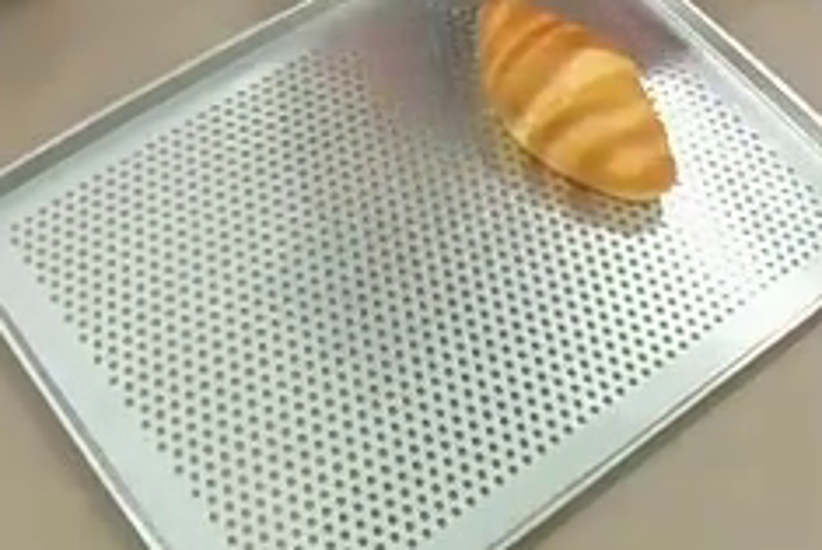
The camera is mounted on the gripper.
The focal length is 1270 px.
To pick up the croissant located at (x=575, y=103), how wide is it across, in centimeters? About 7.2 centimeters across.
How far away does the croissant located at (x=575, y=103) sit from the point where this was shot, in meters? 0.604 meters.
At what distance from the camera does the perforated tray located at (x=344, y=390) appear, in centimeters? The perforated tray located at (x=344, y=390) sits about 57.5 centimeters away.
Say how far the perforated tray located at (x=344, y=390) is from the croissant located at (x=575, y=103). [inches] Looks like 7.0 inches.
